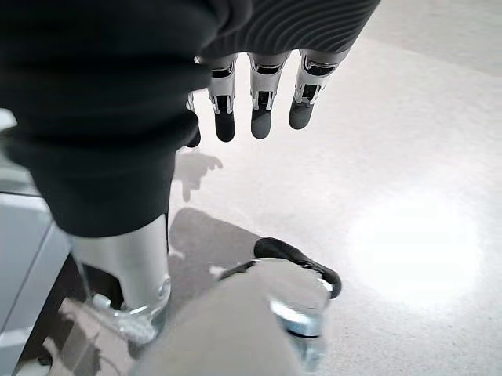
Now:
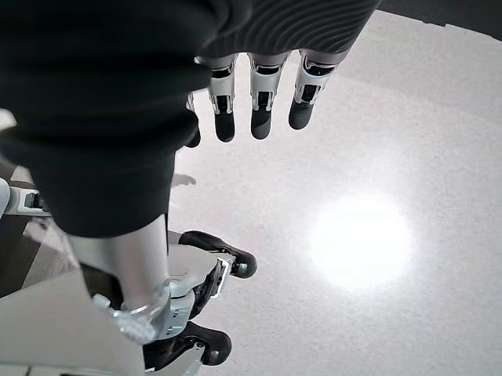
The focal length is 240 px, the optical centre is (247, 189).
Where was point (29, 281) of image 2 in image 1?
hidden
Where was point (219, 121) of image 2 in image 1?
on the gripper
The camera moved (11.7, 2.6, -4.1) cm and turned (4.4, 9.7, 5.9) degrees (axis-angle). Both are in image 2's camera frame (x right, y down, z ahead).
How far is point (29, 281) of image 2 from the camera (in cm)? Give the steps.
In image 1: hidden, so can't triangulate
Depth ≈ 64.7 cm
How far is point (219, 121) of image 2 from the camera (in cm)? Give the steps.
In image 1: it moves with the camera, so can't triangulate
Depth ≈ 16.1 cm
